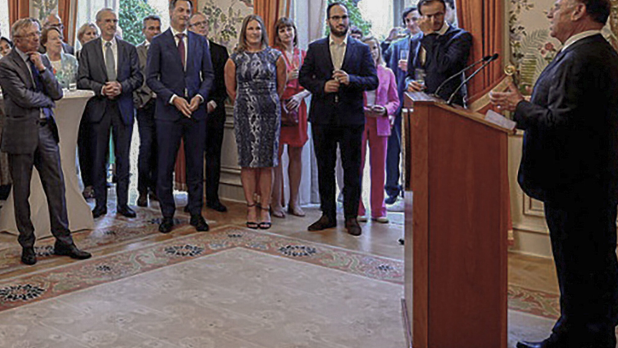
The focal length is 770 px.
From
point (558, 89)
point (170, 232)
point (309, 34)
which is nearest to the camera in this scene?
point (558, 89)

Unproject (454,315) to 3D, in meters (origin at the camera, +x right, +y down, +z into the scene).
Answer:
(0.57, 0.55, 3.02)

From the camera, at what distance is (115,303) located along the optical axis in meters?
3.96

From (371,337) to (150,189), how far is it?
3.85m

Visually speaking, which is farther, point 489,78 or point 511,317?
point 489,78

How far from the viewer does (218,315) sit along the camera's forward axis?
3.78 m

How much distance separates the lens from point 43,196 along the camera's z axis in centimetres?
549

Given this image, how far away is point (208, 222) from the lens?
604 centimetres

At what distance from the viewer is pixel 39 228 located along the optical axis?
546cm

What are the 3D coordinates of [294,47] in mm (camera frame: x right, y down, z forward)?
(-114, -1019, 6188)

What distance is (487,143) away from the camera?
294 cm

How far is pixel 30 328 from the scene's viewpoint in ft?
11.8

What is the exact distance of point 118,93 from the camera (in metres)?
6.09

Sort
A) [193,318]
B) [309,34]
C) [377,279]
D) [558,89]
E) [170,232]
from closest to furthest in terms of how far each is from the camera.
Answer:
[558,89], [193,318], [377,279], [170,232], [309,34]

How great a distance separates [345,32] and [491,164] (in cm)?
289

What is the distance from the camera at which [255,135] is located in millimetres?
5806

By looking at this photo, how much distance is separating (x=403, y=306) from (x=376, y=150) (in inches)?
93.5

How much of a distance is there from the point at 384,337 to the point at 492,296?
653mm

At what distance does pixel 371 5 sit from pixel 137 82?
7.34ft

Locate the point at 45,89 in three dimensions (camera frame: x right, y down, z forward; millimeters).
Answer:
(-1656, -532, 4800)

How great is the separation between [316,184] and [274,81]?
4.24ft

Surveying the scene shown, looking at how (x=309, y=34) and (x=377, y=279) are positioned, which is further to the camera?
(x=309, y=34)

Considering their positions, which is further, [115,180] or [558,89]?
[115,180]
